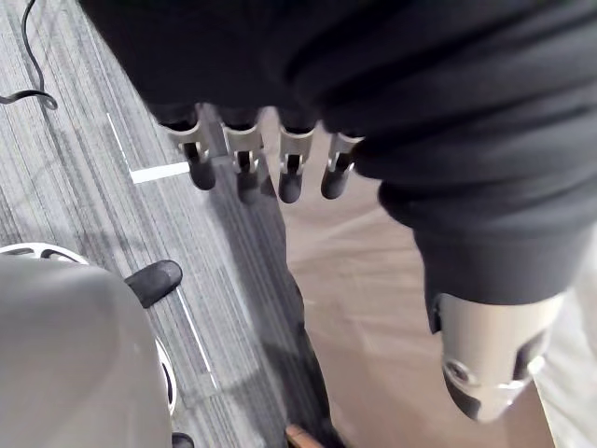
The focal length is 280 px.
Operator: How much distance separates the camera from the grey striped carpet floor at (104, 224) in metres?
Robot: 0.552 m.
Operator: Is the gap between the camera and the point at (431, 353) smaller than 0.5 m? Answer yes or no.
Robot: Yes.
Operator: which is nearer, the point at (6, 160) or the point at (494, 348)
Robot: The point at (494, 348).
Operator: I'd like the distance from the camera to the point at (234, 276). Give it in metres.
Robot: 0.645 m.
Operator: Which is closer: the point at (261, 207), the point at (91, 246)?
Robot: The point at (91, 246).
